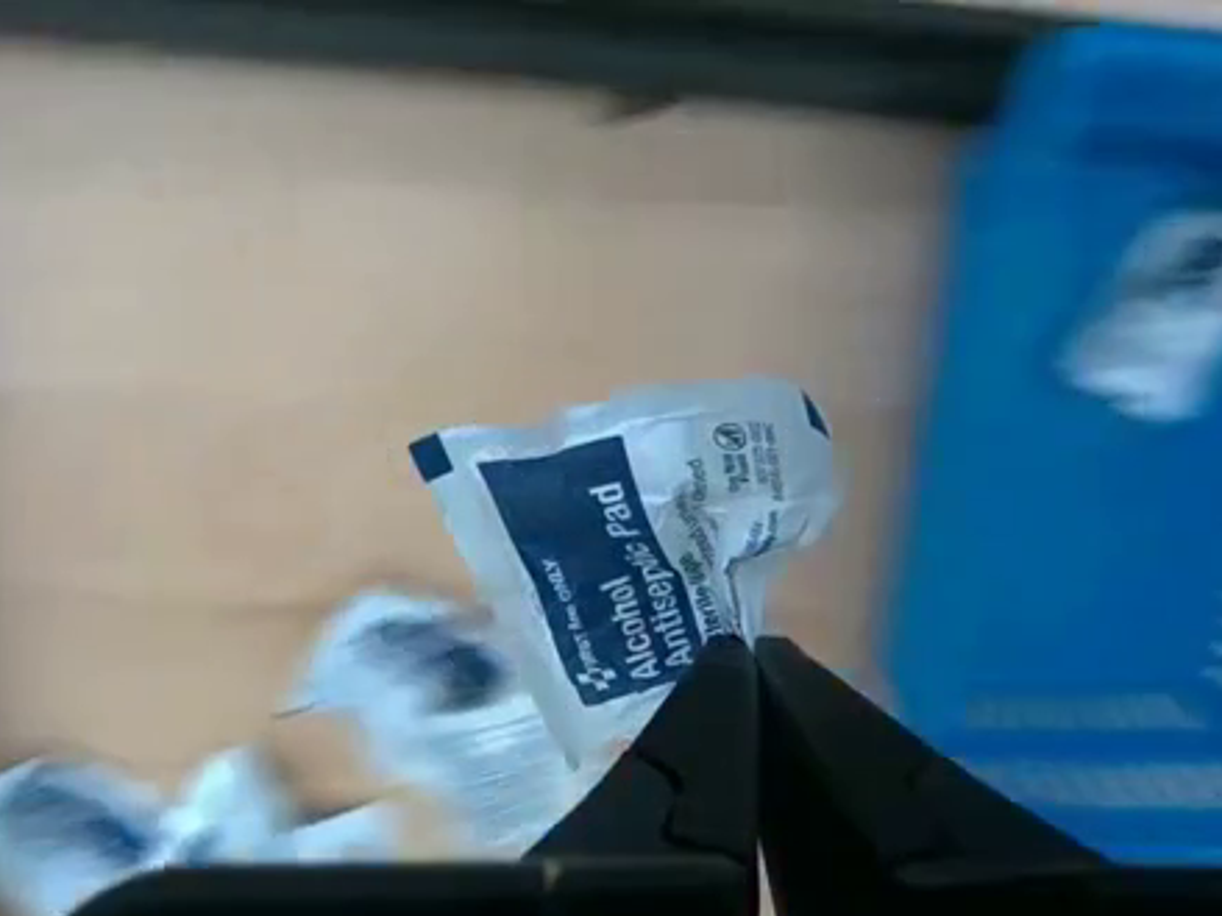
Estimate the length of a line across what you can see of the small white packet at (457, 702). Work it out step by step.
Physical size ≈ 4.0 cm
Edge pixels: (400, 779), (497, 650)
Apparent size = sqrt((497 - 400)^2 + (779 - 650)^2) = 161 px
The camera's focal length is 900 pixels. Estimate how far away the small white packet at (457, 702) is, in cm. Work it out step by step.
Distance = focal length * physical size / apparent size = 900 * 4.0 / 161 = 22.4 cm
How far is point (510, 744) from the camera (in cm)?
21.3
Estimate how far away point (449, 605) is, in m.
0.209
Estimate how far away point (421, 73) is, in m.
0.174
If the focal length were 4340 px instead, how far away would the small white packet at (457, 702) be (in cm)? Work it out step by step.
Distance = focal length * physical size / apparent size = 4340 * 4.0 / 161 = 107.8 cm
